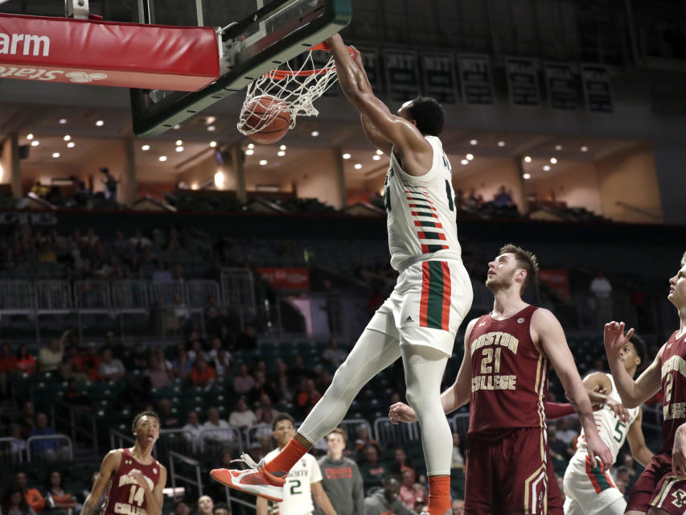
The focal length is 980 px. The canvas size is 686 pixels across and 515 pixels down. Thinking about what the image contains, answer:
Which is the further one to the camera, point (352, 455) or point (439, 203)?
point (352, 455)

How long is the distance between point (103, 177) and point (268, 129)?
24365 millimetres

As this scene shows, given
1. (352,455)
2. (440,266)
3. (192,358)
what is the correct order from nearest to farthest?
(440,266) < (352,455) < (192,358)

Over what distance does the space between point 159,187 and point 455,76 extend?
35.1 ft

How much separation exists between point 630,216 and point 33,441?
24352 millimetres

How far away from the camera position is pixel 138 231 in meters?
24.6

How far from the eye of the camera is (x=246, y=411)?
16.4 metres

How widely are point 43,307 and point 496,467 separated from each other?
52.9 feet

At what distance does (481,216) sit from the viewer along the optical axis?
2968 cm

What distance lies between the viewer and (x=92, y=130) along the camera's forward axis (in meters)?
28.6

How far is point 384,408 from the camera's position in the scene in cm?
1879

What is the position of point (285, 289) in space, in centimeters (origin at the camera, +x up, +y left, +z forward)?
(-81, 148, 2500)

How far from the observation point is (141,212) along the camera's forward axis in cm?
2580

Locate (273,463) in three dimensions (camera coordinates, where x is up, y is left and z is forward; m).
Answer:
(-1.14, 0.38, 5.43)

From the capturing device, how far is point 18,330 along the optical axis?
19539mm

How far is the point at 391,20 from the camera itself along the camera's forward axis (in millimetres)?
28964

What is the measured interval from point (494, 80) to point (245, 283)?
11.8m

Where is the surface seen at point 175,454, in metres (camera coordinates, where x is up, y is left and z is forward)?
(-2.77, 2.36, 13.80)

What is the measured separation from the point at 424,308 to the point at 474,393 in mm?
613

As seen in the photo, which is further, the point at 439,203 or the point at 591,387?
the point at 591,387

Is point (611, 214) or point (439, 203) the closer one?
point (439, 203)

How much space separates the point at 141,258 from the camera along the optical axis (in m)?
23.3

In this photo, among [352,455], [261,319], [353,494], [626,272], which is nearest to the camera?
[353,494]
